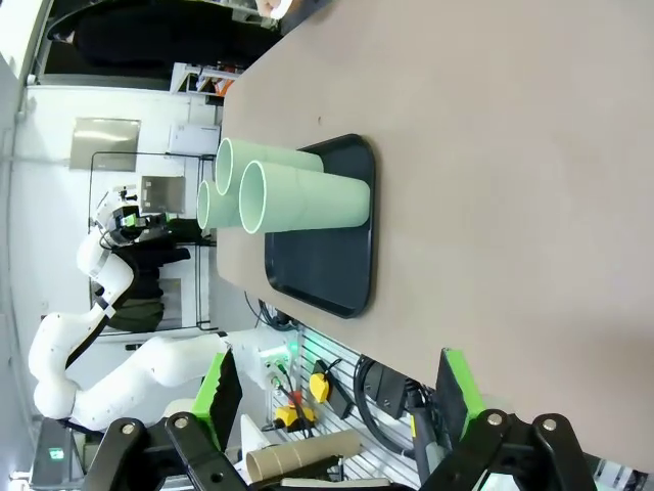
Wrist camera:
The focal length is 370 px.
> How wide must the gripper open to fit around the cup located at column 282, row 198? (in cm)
7.3 centimetres
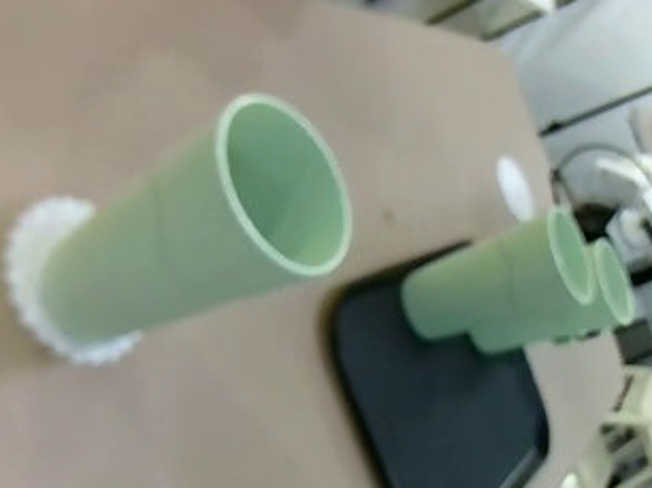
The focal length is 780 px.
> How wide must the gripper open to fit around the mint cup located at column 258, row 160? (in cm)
7.1 centimetres
